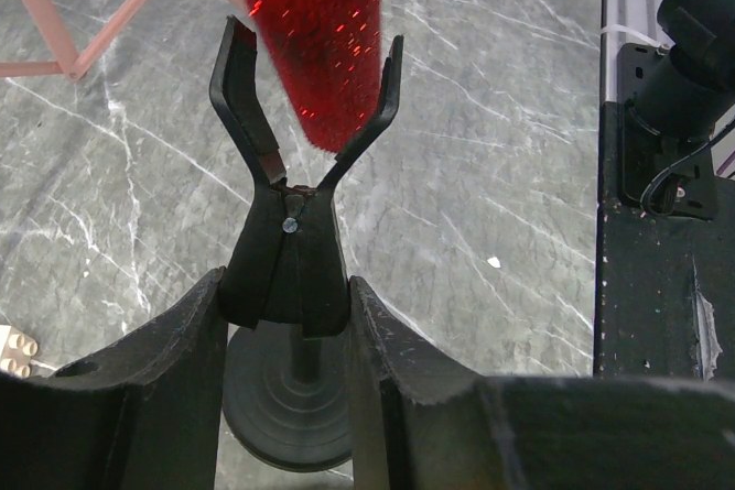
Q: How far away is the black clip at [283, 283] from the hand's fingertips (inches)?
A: 0.8 inches
